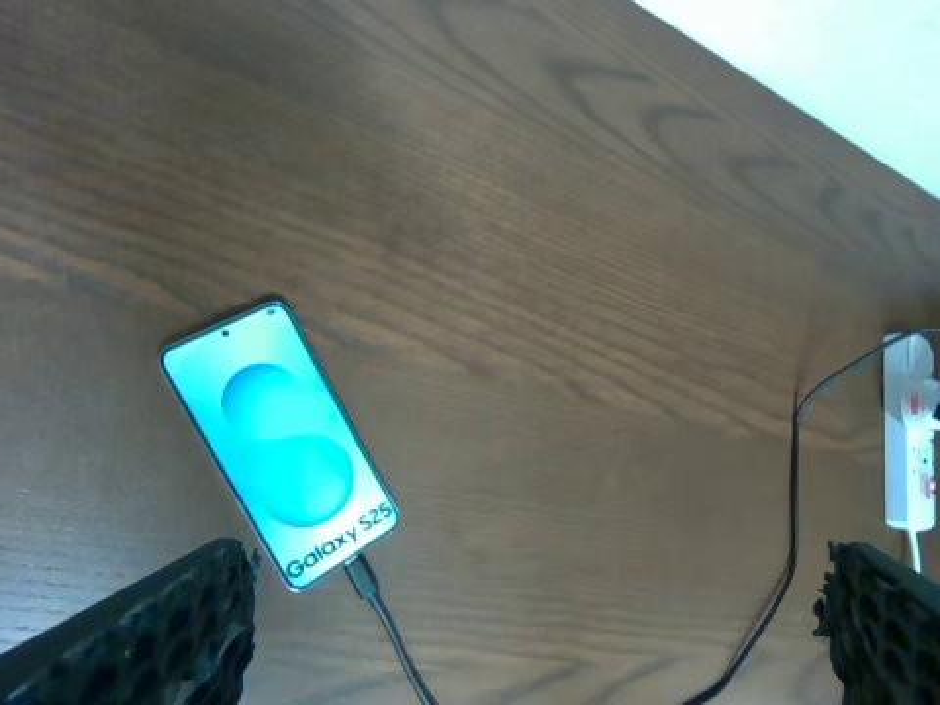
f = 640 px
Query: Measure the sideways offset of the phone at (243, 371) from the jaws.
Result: Left: 15.5 centimetres.
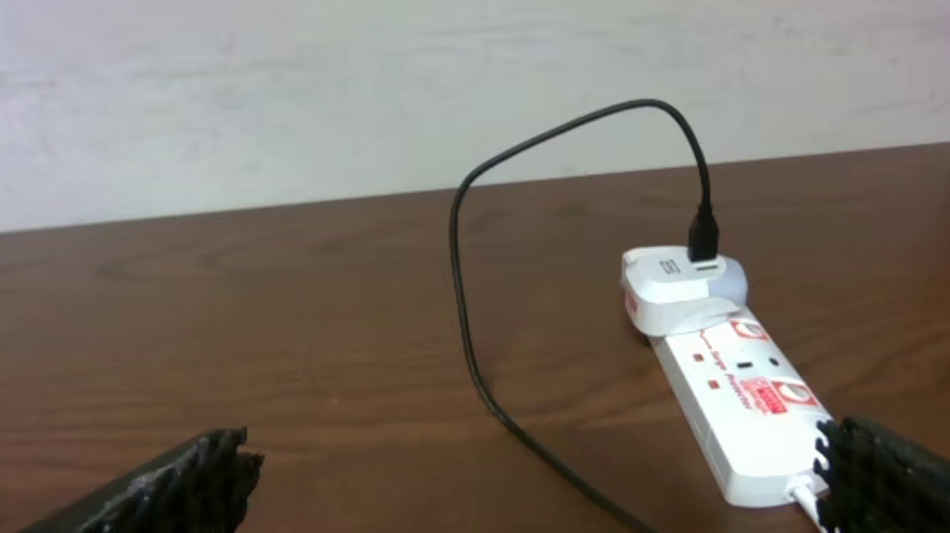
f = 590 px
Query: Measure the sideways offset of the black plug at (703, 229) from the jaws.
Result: Right: 10.6 centimetres.
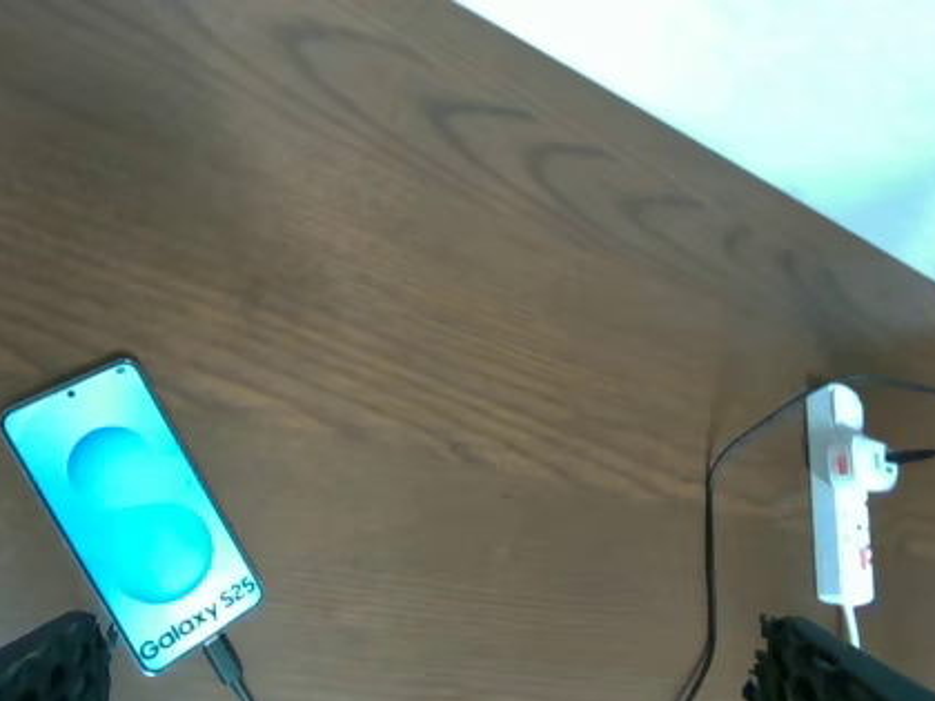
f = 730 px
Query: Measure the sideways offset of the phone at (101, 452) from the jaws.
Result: Left: 16.1 centimetres.
